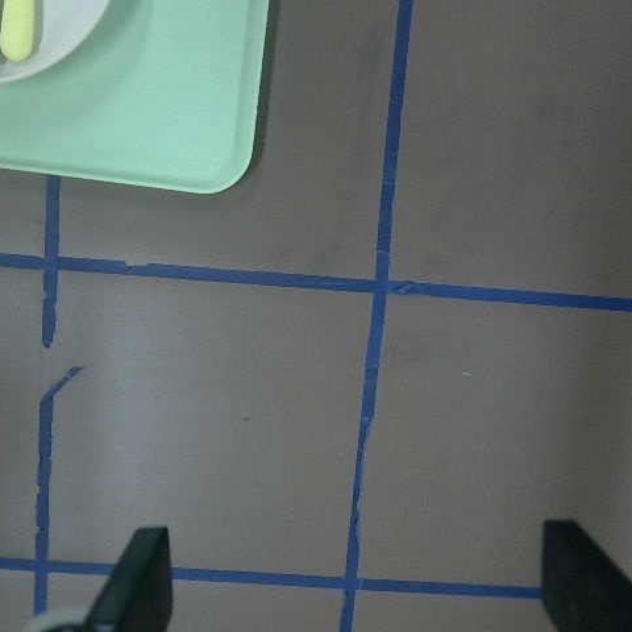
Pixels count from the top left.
To center on the pale green tray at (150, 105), the arm must translate left.
The scene depth at the pale green tray is 0.435 m.
